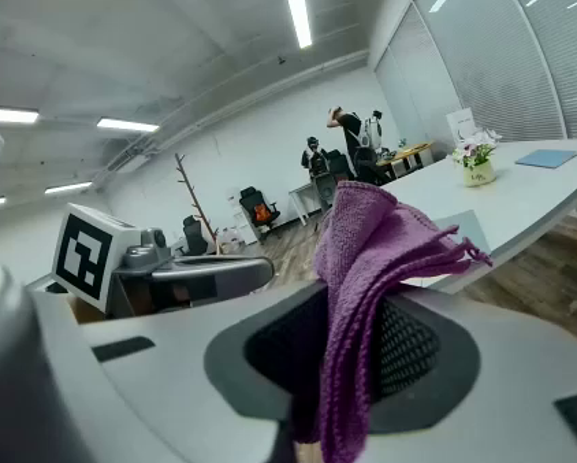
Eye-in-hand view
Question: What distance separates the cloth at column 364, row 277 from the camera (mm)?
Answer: The camera is 89 mm from the cloth at column 364, row 277.

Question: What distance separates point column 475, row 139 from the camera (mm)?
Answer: The camera is 469 mm from point column 475, row 139.

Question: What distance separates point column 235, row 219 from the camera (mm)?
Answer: The camera is 4846 mm from point column 235, row 219.

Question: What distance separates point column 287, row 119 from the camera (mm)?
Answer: The camera is 4156 mm from point column 287, row 119.

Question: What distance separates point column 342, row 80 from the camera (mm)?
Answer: The camera is 3619 mm from point column 342, row 80.

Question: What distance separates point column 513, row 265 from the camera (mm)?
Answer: The camera is 835 mm from point column 513, row 265.

